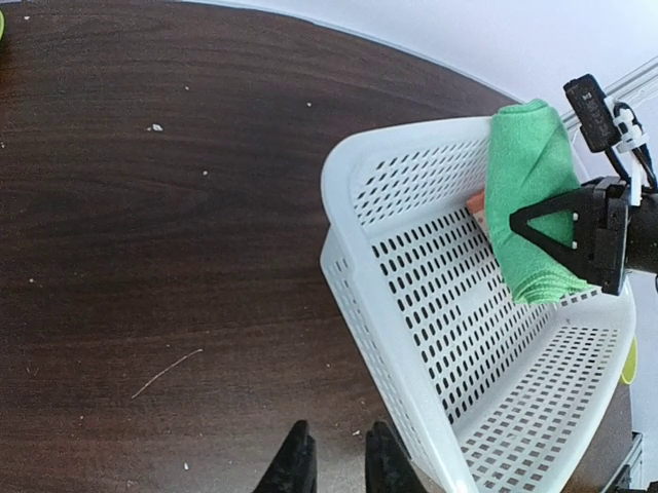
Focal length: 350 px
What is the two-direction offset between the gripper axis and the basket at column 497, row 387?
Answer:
To line the gripper up with the basket at column 497, row 387 in its own frame, it should move 6.0 inches right and 5.9 inches down.
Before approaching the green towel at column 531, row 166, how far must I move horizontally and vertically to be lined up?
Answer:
The horizontal and vertical correction to target the green towel at column 531, row 166 is 5.8 inches right and 2.1 inches up.
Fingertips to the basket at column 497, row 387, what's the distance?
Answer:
The separation between the fingertips and the basket at column 497, row 387 measures 10.4 inches.
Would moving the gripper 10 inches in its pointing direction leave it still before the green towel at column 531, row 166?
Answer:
nope
